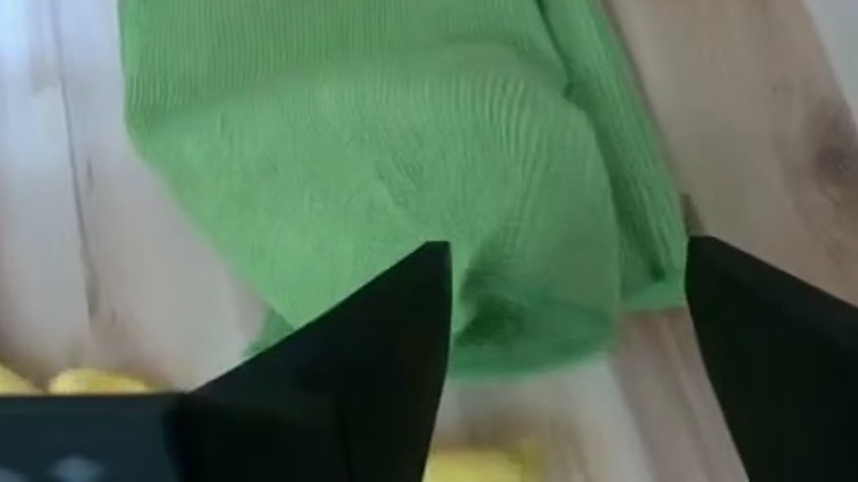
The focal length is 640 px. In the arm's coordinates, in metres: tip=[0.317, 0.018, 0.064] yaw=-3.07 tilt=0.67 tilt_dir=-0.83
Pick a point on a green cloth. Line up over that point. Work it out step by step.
Green cloth: pixel (384, 101)
Going straight down, the gripper lands at: (658, 265)
Offset right in the picture ≈ -0.070 m
Offset up in the picture ≈ 0.047 m
Picture right, in the arm's axes = (cos(yaw), sin(yaw)) = (cos(-3.07), sin(-3.07)) = (-0.997, -0.072)
Picture up, in the arm's axes = (-sin(yaw), cos(yaw)) = (0.072, -0.997)
Move = offset right * picture right + offset up * picture up = -0.070 * (-0.997, -0.072) + 0.047 * (0.072, -0.997) = (0.073, -0.042) m
Target = tip + move = (0.317, 0.018) + (0.073, -0.042) = (0.390, -0.024) m
Length of the move = sqrt(0.073^2 + (-0.042)^2) = 0.084 m
Lined up to begin with (within 0.02 m)? 0.084 >= 0.02, so no
